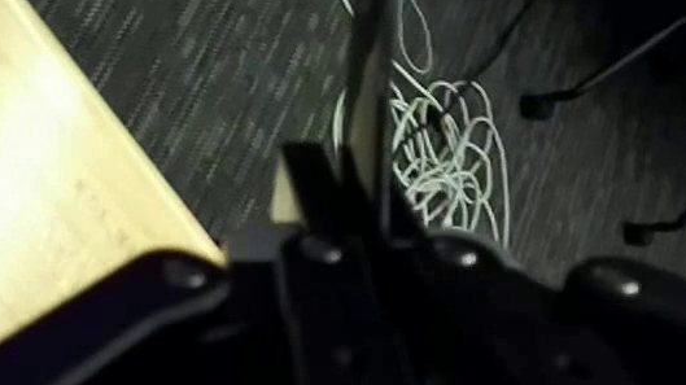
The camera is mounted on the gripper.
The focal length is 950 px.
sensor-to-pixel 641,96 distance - 310 cm
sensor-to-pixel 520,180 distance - 261 cm
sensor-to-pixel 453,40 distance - 242 cm
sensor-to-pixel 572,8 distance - 281 cm
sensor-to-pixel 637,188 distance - 308 cm
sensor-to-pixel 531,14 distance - 268 cm
